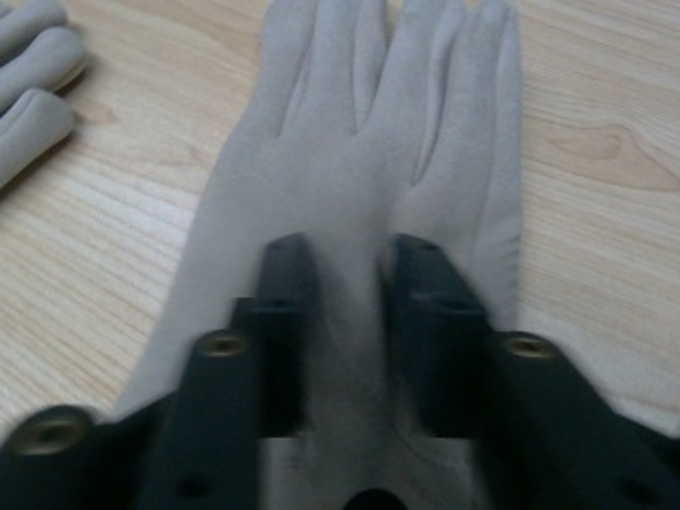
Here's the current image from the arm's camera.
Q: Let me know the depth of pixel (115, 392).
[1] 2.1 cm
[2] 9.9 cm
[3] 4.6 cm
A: 2
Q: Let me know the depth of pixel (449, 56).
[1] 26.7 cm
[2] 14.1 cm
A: 2
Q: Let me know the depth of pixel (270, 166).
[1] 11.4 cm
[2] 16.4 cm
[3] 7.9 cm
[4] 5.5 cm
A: 1
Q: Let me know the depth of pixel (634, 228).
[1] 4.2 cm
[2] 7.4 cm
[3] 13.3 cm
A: 3
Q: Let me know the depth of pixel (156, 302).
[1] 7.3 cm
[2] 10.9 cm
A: 2
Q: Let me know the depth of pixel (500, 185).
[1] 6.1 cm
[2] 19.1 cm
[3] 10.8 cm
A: 3
